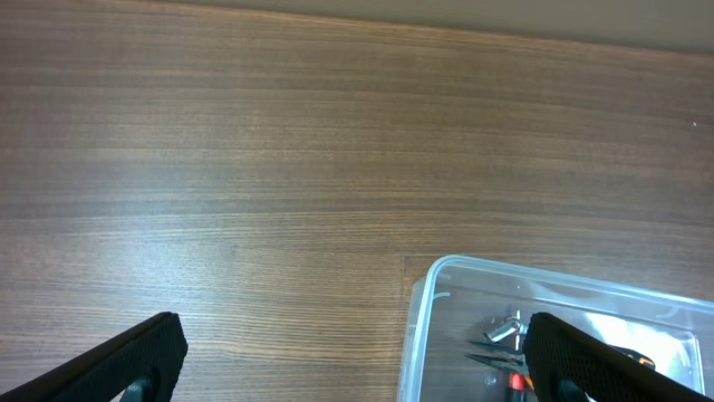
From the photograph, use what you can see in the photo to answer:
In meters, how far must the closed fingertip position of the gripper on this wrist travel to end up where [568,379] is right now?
0.050

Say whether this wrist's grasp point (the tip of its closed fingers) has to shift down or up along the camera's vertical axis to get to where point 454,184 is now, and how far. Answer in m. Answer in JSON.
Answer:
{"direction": "up", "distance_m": 0.052}

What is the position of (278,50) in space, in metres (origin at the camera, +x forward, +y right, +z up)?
(0.417, -0.092, 0.175)

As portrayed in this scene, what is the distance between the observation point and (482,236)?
0.371 m

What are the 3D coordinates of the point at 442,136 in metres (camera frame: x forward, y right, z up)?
(0.400, 0.093, 0.072)

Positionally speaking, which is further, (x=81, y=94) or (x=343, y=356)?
(x=81, y=94)

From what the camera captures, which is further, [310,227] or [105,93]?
[105,93]

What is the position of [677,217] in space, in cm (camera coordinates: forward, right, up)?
(39.3, 35.1, -1.6)

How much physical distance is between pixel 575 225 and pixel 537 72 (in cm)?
19.0

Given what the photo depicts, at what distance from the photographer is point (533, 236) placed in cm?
37.5

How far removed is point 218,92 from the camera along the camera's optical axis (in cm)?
39.7

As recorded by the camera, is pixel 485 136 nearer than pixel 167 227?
No

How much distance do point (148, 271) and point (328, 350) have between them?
18.3cm

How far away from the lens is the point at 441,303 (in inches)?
13.67

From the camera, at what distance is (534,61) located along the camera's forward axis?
17.29 inches

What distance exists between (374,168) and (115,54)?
1.039 ft

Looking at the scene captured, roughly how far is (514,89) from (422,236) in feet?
0.702

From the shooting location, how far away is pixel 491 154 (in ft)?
1.307

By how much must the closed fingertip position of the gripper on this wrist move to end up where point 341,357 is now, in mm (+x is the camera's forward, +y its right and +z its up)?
(232, -13, -107)

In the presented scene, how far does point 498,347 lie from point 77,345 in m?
0.378

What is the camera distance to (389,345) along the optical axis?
33.3cm

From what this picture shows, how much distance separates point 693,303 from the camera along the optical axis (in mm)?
266

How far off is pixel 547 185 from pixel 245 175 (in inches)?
12.66

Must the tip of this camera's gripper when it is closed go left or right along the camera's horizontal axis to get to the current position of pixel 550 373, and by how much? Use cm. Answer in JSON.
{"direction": "right", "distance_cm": 4.6}

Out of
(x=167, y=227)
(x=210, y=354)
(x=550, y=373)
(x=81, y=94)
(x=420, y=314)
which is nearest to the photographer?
(x=550, y=373)

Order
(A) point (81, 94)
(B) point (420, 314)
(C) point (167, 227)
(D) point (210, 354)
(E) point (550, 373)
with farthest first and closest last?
(A) point (81, 94), (C) point (167, 227), (D) point (210, 354), (B) point (420, 314), (E) point (550, 373)

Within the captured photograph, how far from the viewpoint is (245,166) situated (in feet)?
1.227
